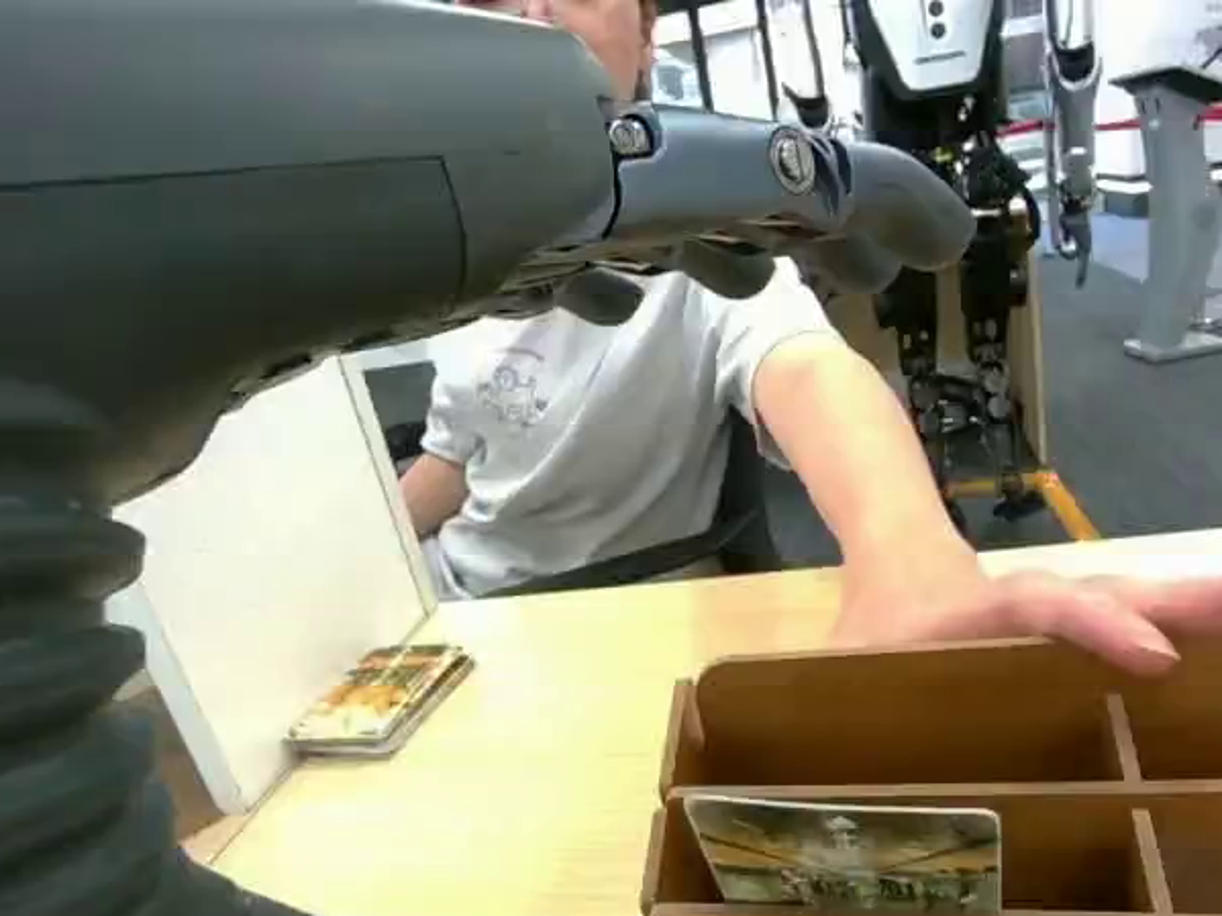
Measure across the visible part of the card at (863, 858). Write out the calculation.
Physical size ≈ 5.2 cm
Endpoints: (702, 850), (1001, 866)
Size in pixels = √((1001 − 702)² + (866 − 850)²) = 299 px
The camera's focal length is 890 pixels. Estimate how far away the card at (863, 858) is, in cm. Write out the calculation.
Distance = focal length × physical size ÷ size in pixels = 890 × 5.2 ÷ 299 = 15.5 cm
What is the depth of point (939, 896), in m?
0.156
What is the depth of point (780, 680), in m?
0.203
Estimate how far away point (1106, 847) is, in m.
0.175
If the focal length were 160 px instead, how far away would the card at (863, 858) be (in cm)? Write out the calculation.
Distance = focal length × physical size ÷ size in pixels = 160 × 5.2 ÷ 299 = 2.8 cm
